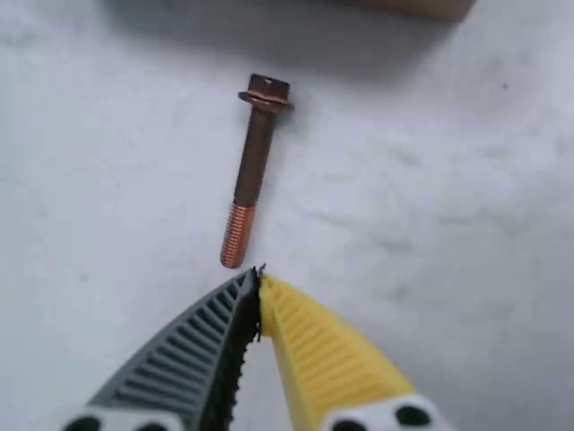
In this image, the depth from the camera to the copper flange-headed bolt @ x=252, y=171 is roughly 15.6 cm.
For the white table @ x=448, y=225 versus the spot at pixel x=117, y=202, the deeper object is the spot at pixel x=117, y=202.
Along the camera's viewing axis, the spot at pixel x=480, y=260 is 14.9 cm out.
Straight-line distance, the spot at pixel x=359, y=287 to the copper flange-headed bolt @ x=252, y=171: 6.3 cm.
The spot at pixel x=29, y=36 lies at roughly 18.8 cm from the camera.
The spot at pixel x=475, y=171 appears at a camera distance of 14.4 cm.
